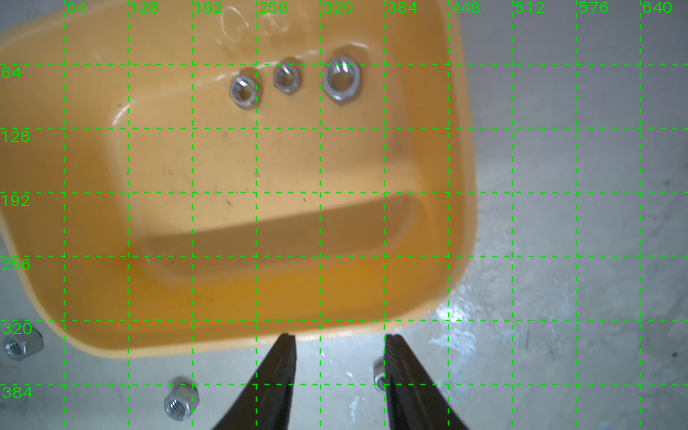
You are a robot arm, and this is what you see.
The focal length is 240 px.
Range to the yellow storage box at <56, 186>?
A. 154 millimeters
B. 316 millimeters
A
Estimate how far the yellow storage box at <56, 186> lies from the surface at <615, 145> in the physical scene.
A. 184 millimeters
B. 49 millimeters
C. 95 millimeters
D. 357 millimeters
D
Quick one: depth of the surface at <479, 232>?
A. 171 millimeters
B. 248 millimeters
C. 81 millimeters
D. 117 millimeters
A
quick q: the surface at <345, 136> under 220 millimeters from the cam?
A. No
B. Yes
B
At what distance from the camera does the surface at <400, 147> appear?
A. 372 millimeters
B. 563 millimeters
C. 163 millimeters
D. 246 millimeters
C
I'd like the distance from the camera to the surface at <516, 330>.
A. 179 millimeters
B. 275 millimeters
A
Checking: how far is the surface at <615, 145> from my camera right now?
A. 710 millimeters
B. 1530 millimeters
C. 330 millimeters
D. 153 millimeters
D
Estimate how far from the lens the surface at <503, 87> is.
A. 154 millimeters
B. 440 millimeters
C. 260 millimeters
A
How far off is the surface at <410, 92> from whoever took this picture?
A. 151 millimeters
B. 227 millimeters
A
